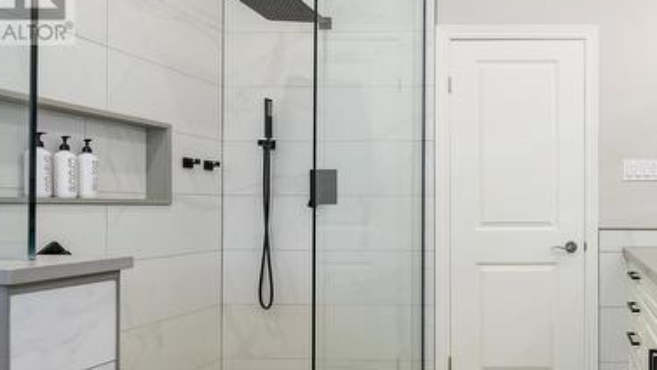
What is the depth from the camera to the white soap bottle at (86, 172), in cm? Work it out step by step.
Opposite edges: (87, 137), (87, 198)
Physical size across the view ≈ 23.9 cm
Apparent size = 198 − 137 = 61 px
Focal length ≈ 640 px
Depth = focal length × physical size / apparent size = 640 × 23.9 / 61 = 250.8 cm
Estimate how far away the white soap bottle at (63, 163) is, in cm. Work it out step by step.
Opposite edges: (65, 135), (65, 198)
Physical size across the view ≈ 23.9 cm
Apparent size = 198 − 135 = 63 px
Depth = focal length × physical size / apparent size = 640 × 23.9 / 63 = 242.8 cm
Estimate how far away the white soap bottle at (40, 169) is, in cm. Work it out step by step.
Opposite edges: (39, 131), (39, 198)
Physical size across the view ≈ 24.4 cm
Apparent size = 198 − 131 = 67 px
Depth = focal length × physical size / apparent size = 640 × 24.4 / 67 = 233.1 cm
